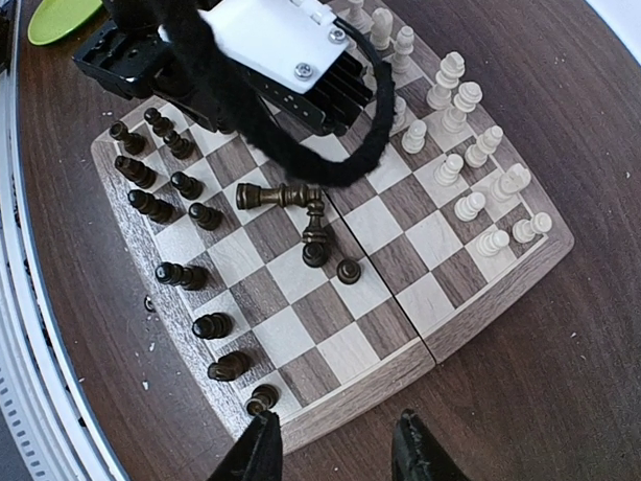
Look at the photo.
the spot at (98, 96) vs the spot at (248, 290) nearer camera: The spot at (248, 290)
depth of the spot at (345, 467): 22 cm
the spot at (196, 282) distance from the spot at (98, 96): 24 cm
depth at the spot at (196, 282): 22 cm
the spot at (70, 374) z-depth: 24 cm
depth reading for the spot at (614, 326): 23 cm
